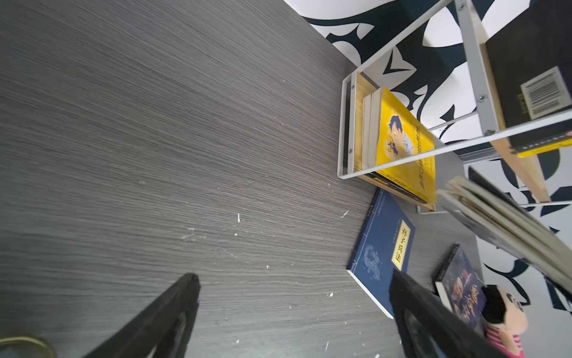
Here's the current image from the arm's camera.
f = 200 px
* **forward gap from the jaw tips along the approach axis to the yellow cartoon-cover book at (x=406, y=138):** 29 centimetres.
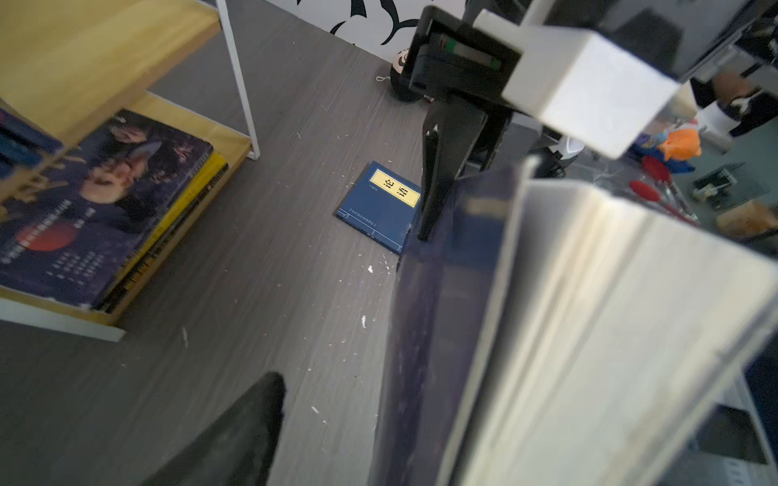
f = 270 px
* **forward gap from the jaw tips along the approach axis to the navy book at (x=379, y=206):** 37 centimetres.
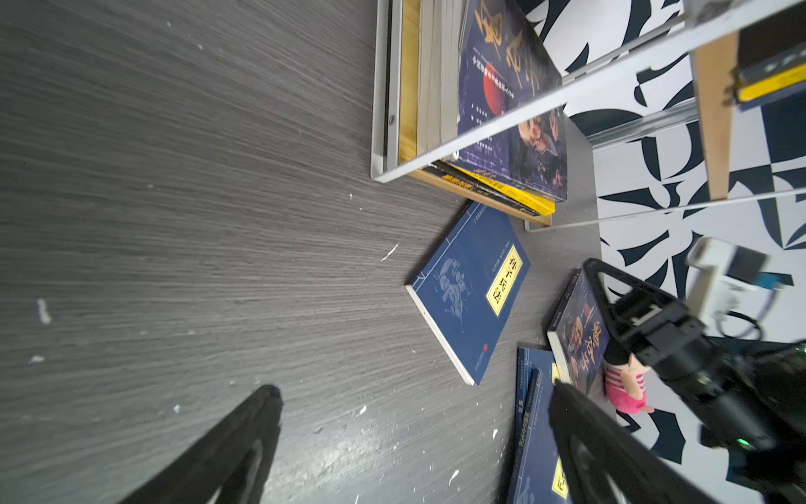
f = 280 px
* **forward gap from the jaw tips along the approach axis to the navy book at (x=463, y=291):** 18 centimetres.
